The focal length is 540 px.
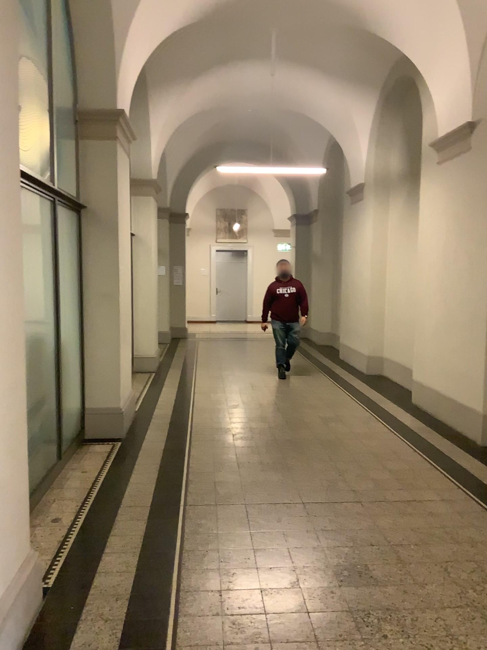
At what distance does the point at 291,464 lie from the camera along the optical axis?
438 centimetres

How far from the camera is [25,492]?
7.66 ft

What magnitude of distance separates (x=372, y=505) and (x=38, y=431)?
2.47 m

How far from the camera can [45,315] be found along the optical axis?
4.13 meters

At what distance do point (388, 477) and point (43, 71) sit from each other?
3.93 m

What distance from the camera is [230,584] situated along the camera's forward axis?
2703 mm

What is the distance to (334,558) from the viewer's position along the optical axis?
2959 millimetres

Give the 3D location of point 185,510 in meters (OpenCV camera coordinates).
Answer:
(-0.38, 1.26, 3.54)

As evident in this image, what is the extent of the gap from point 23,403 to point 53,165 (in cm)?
255

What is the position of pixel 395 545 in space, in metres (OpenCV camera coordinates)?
(0.88, 1.31, 3.10)

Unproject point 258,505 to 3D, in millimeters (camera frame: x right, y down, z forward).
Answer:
(109, 1260, 3629)

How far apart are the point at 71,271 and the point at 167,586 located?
2.60 metres

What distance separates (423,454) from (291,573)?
7.33ft

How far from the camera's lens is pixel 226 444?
488 cm

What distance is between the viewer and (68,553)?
9.75 feet

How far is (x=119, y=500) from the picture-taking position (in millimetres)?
3678

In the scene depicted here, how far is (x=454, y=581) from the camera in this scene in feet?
9.07
